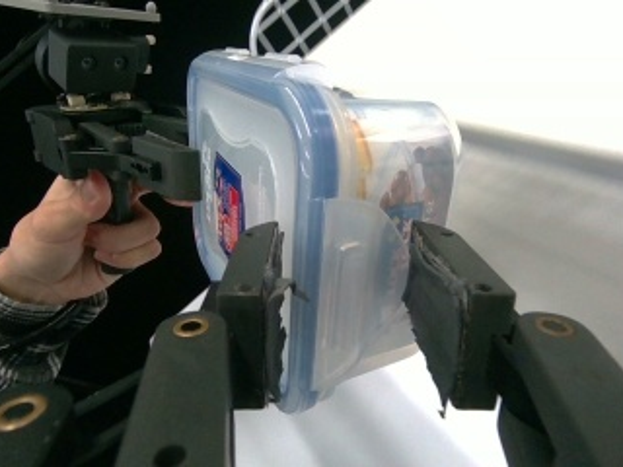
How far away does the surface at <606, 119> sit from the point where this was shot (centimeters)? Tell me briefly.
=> About 37.4 centimeters from the camera.
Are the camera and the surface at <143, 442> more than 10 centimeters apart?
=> No.
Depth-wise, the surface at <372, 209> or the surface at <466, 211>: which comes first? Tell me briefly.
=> Should be the surface at <372, 209>.
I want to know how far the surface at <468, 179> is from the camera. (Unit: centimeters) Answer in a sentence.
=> I'd say 42.1 centimeters.
